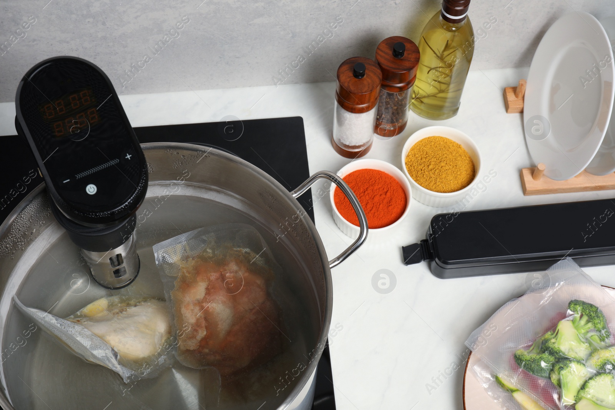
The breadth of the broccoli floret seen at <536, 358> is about 1.7 inches.
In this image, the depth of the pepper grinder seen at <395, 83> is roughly 31.2 inches.
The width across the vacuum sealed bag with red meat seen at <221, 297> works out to 4.0 inches.
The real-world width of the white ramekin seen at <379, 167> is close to 3.4 inches.
